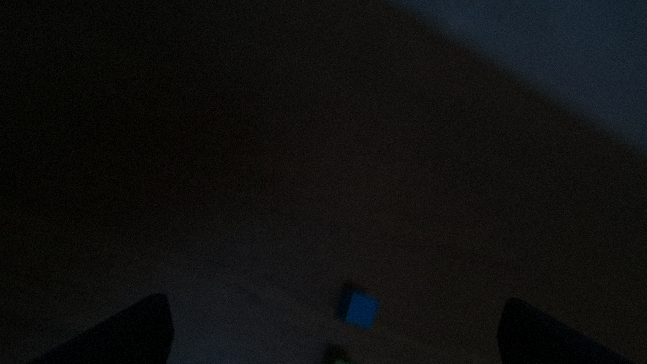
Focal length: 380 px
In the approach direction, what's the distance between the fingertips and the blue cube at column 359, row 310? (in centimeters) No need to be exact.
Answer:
18
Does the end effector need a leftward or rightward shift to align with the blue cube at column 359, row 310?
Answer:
right
